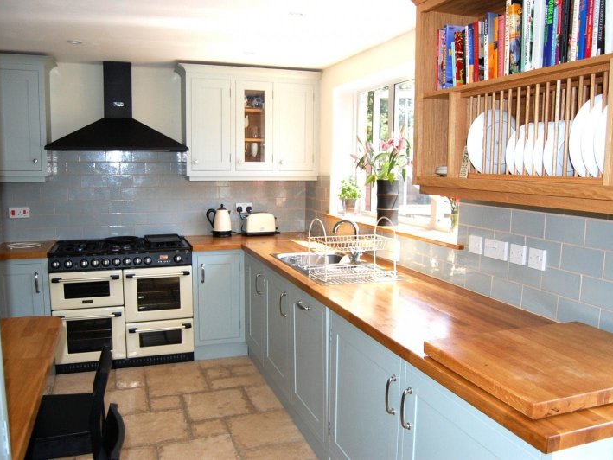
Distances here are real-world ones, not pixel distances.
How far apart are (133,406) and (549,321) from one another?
2595 mm

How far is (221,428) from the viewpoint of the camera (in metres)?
3.31

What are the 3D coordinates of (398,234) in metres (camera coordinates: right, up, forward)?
(0.57, -0.03, 3.50)

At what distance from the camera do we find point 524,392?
147 cm

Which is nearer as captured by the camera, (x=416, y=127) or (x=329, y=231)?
(x=416, y=127)

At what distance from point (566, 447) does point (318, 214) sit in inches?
142

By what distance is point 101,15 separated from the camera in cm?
305

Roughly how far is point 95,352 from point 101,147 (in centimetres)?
152

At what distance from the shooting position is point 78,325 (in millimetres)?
4103

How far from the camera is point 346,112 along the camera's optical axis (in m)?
4.55

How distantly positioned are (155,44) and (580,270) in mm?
2971

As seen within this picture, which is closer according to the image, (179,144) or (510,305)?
(510,305)

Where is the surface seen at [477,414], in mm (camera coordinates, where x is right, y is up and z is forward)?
(505, -544, 1648)

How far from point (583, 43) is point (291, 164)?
3227 millimetres

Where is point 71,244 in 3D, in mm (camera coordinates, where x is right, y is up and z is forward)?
(-1834, -111, 4328)

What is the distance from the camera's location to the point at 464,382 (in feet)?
5.48

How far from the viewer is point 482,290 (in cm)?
273

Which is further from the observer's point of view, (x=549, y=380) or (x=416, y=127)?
(x=416, y=127)

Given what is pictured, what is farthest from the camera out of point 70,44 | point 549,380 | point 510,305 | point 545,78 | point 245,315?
point 245,315

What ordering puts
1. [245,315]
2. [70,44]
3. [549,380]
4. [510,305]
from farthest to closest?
[245,315]
[70,44]
[510,305]
[549,380]

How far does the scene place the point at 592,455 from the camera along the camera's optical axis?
1.48m

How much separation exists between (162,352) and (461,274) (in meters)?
2.48

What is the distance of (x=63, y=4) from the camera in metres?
2.83
